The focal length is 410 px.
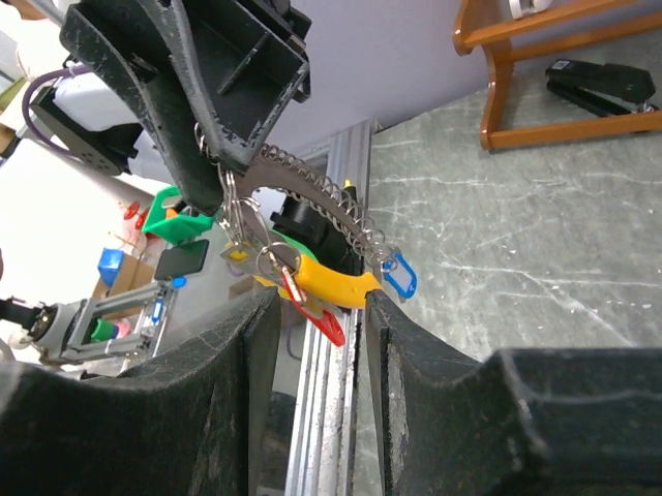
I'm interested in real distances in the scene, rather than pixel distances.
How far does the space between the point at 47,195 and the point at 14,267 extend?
476 millimetres

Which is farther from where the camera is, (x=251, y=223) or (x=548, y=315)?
(x=548, y=315)

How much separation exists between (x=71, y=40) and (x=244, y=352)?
0.190 m

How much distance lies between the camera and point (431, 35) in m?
0.636

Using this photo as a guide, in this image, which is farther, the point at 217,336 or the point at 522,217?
the point at 522,217

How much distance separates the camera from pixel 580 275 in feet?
1.442

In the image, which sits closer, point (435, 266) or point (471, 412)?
point (471, 412)

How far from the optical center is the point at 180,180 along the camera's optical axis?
0.163 m

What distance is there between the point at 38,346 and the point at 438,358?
3.784ft

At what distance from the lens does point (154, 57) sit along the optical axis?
19.8cm

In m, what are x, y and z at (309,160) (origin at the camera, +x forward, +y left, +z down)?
(0.842, 0.060, -0.175)

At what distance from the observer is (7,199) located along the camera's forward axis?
227.2 centimetres

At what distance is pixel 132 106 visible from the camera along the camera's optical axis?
0.186 m

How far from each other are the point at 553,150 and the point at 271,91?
0.474 metres

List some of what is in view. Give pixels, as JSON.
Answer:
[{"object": "red tag", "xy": [323, 322]}, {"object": "yellow band", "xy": [330, 283]}]

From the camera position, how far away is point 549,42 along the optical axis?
0.593 metres

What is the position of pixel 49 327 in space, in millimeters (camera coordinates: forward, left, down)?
(949, 683, 194)

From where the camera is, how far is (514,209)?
524 millimetres
